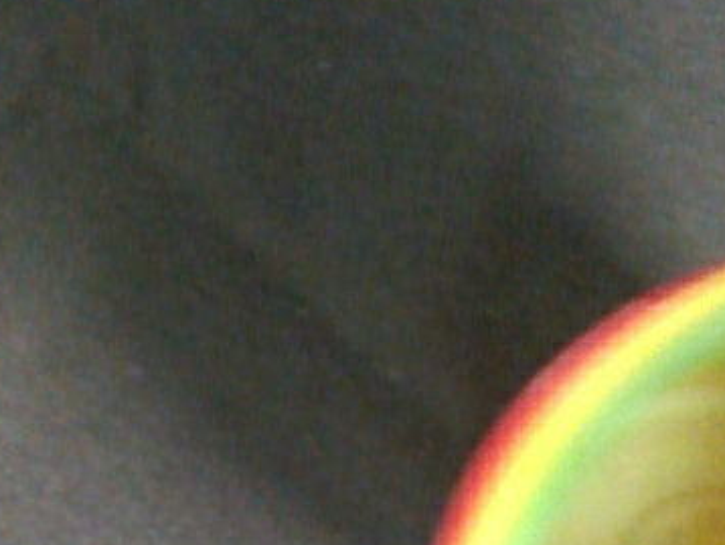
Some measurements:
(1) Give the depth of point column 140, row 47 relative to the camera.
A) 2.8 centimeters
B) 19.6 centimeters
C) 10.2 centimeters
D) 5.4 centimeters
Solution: B
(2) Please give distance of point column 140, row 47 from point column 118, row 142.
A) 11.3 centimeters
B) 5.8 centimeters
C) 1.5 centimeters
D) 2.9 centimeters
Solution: C
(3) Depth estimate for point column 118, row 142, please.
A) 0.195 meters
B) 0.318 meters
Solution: A
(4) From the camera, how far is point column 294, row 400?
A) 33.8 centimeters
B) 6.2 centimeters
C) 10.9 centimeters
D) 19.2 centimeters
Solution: D
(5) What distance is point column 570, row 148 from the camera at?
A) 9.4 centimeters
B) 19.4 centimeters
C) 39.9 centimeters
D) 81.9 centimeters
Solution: B
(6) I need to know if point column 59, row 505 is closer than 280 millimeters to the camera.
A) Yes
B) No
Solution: A
